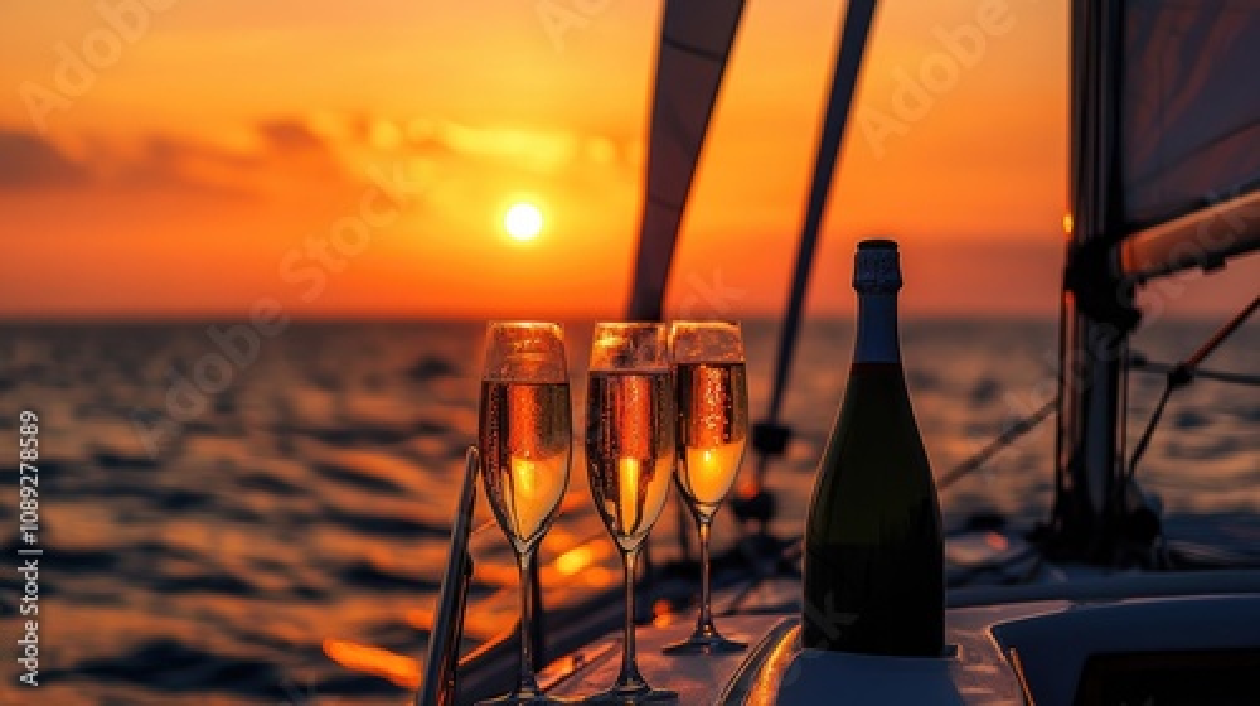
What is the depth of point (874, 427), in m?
1.389
